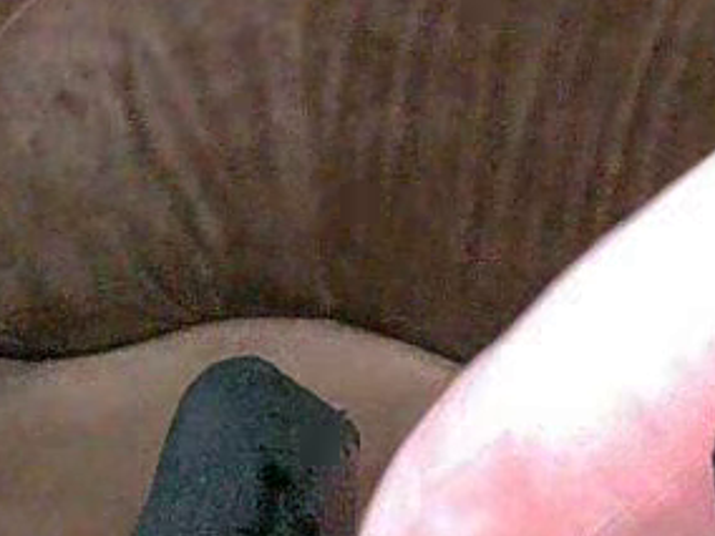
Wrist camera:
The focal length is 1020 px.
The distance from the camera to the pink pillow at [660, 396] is 375 mm.
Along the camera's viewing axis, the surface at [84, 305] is 843 mm out.
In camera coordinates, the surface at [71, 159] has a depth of 803 mm.
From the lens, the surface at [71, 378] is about 828 mm away.
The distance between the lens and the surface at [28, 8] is 793 mm.
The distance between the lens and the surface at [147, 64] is 807 mm.
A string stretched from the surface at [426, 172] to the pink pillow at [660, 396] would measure 426 mm.
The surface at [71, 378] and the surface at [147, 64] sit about 250 mm from each other.
